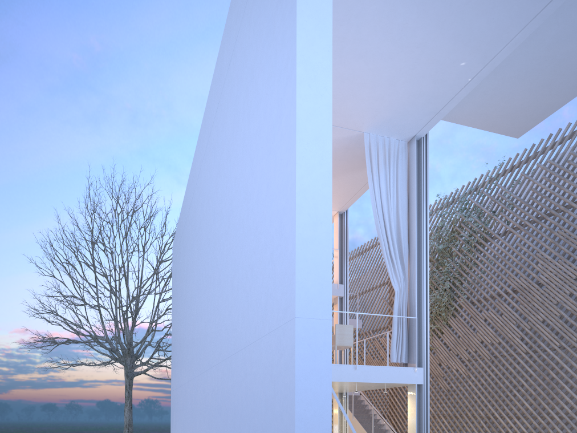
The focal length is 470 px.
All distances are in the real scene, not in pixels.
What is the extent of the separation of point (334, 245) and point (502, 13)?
343cm

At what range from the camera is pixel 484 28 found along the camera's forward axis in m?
4.20

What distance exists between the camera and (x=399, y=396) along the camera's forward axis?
23.7 feet

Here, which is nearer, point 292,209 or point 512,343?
point 292,209

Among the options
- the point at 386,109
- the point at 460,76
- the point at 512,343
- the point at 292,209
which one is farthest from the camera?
the point at 512,343

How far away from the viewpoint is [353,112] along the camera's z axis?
5.08 meters

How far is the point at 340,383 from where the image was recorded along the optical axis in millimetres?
4328

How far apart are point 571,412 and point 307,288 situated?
411 centimetres

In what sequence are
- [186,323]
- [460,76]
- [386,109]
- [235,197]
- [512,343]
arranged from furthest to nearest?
[186,323], [512,343], [386,109], [460,76], [235,197]

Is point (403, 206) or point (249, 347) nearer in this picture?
point (249, 347)

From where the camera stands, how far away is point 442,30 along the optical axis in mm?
4216

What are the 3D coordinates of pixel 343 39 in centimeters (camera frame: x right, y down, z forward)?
(41, -123, 429)

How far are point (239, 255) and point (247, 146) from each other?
726 millimetres

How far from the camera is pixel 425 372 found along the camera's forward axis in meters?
4.48

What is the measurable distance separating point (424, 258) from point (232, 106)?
2245 mm

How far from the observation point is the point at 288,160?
106 inches

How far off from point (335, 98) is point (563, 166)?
2.87m

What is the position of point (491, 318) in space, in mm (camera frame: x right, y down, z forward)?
(2614, 1227, 6010)

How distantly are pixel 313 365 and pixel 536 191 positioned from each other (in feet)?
15.8

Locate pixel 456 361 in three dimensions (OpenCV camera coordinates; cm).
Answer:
(236, 190, 633)

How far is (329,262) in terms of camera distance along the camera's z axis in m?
2.42

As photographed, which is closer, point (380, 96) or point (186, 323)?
point (380, 96)

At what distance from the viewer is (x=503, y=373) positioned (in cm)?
565
